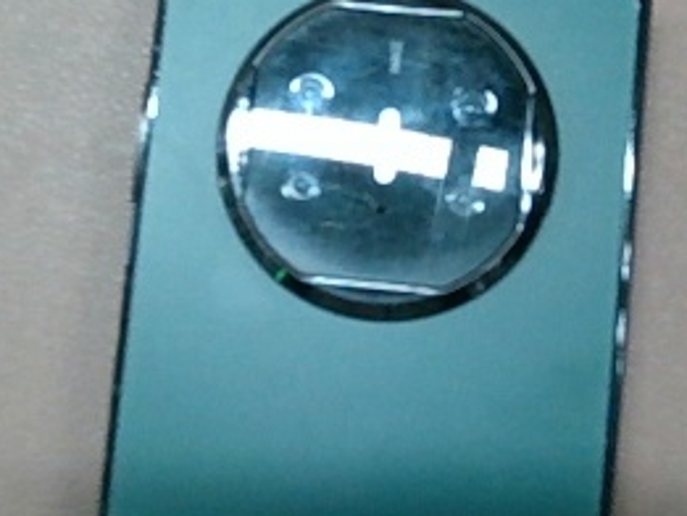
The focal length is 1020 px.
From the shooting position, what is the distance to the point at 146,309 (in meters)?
0.141

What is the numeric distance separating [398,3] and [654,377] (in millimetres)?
67

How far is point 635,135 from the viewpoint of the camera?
13.9 centimetres

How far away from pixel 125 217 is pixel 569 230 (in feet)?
0.222

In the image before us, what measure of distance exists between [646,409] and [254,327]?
60 mm

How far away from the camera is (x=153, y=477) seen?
0.139 m

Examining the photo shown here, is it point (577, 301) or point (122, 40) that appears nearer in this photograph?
point (577, 301)

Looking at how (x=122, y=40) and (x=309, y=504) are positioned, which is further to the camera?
(x=122, y=40)

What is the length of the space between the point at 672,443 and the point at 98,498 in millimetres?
83

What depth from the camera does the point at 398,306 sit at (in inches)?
5.43

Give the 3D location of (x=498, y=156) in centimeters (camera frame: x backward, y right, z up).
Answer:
(-13.8, 2.1, 1.4)

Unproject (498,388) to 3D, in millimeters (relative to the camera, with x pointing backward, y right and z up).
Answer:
(-137, 21, -17)

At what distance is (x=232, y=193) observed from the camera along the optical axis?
5.54 inches

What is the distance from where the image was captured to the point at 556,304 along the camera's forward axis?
13.7 cm

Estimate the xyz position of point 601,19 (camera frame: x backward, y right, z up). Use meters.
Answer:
(-0.140, 0.036, 0.033)

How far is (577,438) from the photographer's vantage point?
0.445ft

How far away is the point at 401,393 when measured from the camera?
0.450 ft

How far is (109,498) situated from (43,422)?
0.023 metres

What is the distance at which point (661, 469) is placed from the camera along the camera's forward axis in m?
0.150
